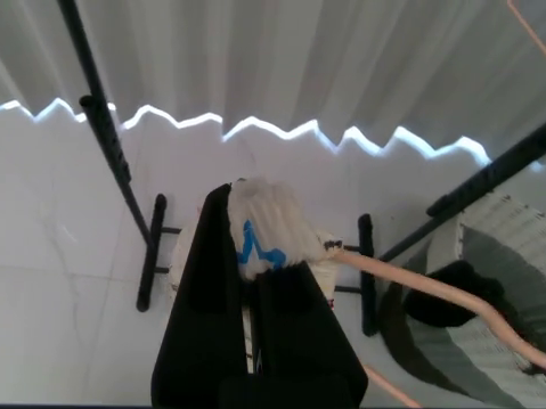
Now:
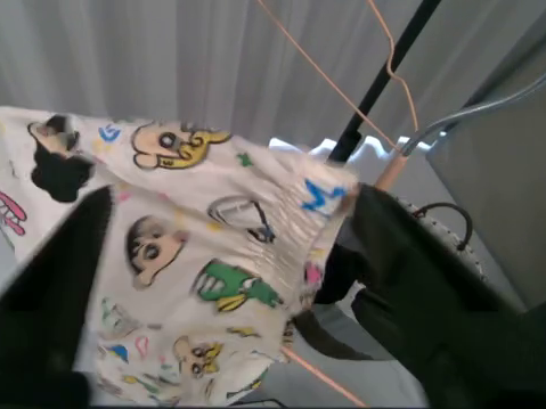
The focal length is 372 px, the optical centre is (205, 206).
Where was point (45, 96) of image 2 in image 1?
[167, 43]
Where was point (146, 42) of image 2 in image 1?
out of view
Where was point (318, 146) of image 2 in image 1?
[452, 143]
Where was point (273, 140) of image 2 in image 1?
[399, 129]
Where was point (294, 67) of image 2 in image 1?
[451, 46]
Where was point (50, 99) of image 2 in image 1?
[171, 47]
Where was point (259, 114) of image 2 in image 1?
[390, 95]
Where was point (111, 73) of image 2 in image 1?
[239, 27]
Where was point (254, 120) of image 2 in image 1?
[382, 101]
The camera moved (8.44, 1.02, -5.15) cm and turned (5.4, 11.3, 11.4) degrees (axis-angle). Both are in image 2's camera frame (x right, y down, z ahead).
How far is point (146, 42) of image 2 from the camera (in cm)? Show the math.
Match in image 1: out of view, so can't triangulate
Estimated depth ≈ 110.5 cm
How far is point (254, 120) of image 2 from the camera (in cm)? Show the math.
Match in image 1: (382, 101)
Lens distortion: small
Without the rotation = (382, 101) rotated by (-5.4, -11.3, -11.4) degrees = (278, 120)
Disparity in x = 278 − 254 = 24 px
Pixels from centre = 278 − 205 = 73 px
Depth = (focal length × move right − pixels from centre × move ahead) / disparity = (372 × 8.44 − 73 × (-5.15)) / 24 = (3139.68 − (-375.95)) / 24 = 3515.63 / 24 = 146.5 cm
